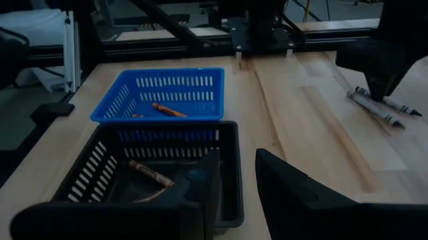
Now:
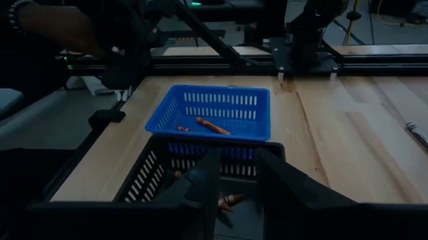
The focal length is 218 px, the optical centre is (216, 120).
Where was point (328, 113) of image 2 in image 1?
[284, 89]
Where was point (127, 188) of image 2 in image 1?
[70, 184]
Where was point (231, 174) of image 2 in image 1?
[188, 157]
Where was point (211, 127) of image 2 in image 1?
[167, 112]
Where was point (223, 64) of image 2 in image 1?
[179, 46]
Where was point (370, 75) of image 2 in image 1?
[324, 49]
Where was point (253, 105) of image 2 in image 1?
[209, 85]
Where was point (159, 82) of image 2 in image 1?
[112, 69]
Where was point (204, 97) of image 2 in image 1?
[158, 80]
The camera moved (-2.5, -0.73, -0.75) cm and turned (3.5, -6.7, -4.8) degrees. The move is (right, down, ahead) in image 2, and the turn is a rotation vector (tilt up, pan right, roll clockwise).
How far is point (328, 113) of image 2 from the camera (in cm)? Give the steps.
In image 1: (284, 89)
Lens distortion: small
Without the rotation = (284, 89) rotated by (-3.5, 6.7, 4.8) degrees = (315, 108)
Parallax in x = 315 − 328 = -13 px
Pixels from centre = 315 − 216 = 99 px
Depth = (focal length × move right − pixels from centre × move ahead) / parallax = (218 × (-2.5) − 99 × (-0.75)) / (-13) = (-545 − (-74.25)) / (-13) = -470.75 / (-13) = 36.2 cm
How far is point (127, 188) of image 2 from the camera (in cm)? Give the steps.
In image 1: (70, 184)
Lens distortion: small
Without the rotation = (70, 184) rotated by (-3.5, 6.7, 4.8) degrees = (97, 183)
Parallax in x = 97 − 127 = -30 px
Pixels from centre = 97 − 216 = -119 px
Depth = (focal length × move right − pixels from centre × move ahead) / parallax = (218 × (-2.5) − (-119) × (-0.75)) / (-30) = (-545 − 89.25) / (-30) = -634.25 / (-30) = 21.1 cm
